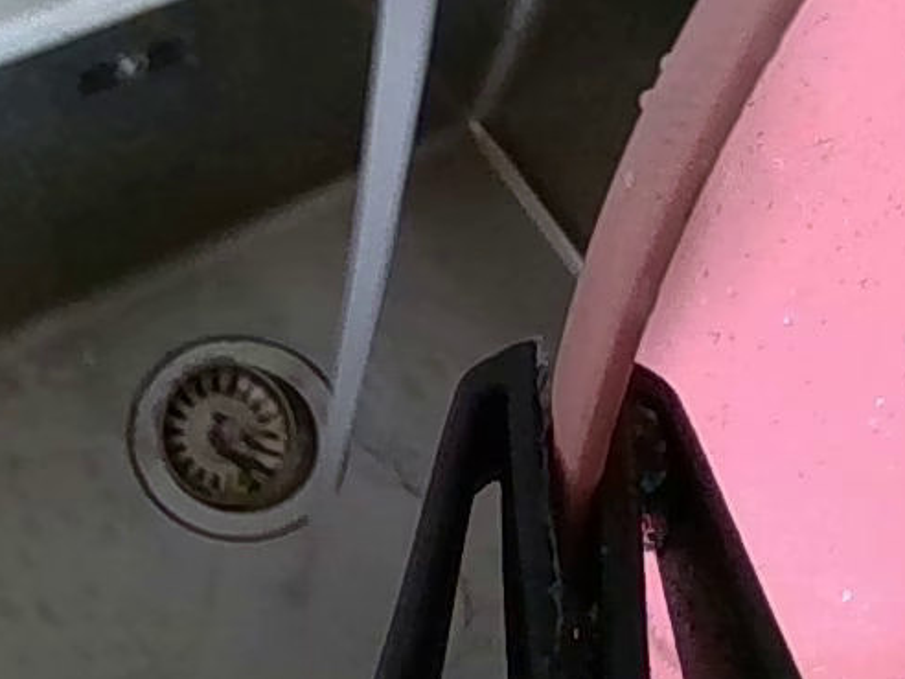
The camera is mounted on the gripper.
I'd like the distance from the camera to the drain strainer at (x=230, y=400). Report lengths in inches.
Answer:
24.5 in
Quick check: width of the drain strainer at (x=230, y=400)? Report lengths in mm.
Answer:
95 mm
